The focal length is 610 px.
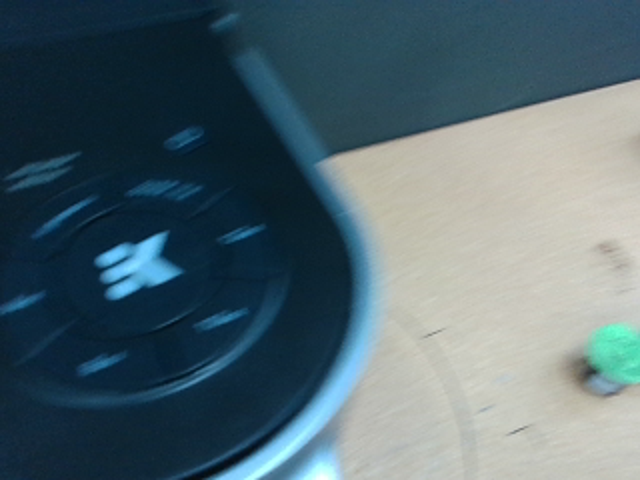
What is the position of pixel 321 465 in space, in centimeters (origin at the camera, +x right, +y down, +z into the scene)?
(-0.2, 5.0, 13.6)

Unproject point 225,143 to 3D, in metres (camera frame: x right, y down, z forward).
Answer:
(-0.031, -0.029, 0.182)

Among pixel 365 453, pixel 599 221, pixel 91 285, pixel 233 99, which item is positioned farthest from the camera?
pixel 599 221

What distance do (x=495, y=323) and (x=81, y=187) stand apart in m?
0.429

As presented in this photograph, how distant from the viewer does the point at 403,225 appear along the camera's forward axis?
59.4cm

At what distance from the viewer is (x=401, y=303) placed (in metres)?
0.533

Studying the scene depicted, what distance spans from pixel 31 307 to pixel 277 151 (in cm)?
7.9

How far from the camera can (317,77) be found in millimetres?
546

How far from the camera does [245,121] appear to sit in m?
0.190

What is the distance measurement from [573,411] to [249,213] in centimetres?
40.6

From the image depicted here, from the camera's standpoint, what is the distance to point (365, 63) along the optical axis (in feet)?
1.808

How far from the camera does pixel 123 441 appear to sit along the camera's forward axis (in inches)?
4.80

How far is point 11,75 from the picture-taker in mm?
193

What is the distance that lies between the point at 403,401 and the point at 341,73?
289mm

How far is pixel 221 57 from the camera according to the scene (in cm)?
21.1

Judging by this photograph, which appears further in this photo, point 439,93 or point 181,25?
point 439,93

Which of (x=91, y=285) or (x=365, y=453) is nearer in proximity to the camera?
(x=91, y=285)

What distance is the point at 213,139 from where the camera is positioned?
0.183 m

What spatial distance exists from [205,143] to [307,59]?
0.368 m

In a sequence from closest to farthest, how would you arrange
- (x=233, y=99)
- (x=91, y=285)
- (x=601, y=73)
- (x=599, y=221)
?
(x=91, y=285), (x=233, y=99), (x=599, y=221), (x=601, y=73)

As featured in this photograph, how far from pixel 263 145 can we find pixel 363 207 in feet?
1.390

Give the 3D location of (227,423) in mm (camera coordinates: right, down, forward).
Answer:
(-21, 38, 127)

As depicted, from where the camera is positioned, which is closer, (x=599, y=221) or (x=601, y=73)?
(x=599, y=221)
